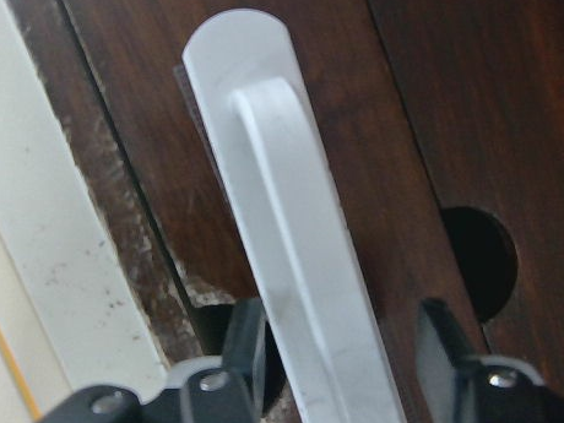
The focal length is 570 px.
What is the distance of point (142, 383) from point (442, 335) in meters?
0.088

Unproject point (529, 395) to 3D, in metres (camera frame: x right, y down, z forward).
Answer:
(0.044, 0.033, 0.104)

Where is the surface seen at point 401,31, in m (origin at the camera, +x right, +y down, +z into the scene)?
(0.034, -0.051, 0.158)

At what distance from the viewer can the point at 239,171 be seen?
14.9 cm

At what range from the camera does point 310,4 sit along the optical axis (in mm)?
153

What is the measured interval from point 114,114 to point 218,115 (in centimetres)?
2.8

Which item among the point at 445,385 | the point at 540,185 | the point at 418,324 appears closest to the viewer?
the point at 445,385

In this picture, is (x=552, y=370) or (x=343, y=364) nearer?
(x=343, y=364)

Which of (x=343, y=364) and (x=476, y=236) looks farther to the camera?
(x=476, y=236)

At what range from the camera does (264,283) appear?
0.154 metres

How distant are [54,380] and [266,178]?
8.5cm

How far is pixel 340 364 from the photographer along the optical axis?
14.9cm

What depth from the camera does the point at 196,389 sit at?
108 millimetres

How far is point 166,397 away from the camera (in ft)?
0.375

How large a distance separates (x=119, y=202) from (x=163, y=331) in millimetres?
37

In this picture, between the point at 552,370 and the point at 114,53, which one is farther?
the point at 552,370

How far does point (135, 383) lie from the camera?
168 millimetres

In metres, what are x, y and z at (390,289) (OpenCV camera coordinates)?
(0.032, 0.023, 0.168)

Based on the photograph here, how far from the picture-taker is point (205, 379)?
11.0 cm

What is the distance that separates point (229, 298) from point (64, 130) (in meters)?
0.063

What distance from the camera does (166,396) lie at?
0.115 meters

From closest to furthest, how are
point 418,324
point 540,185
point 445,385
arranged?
point 445,385, point 418,324, point 540,185
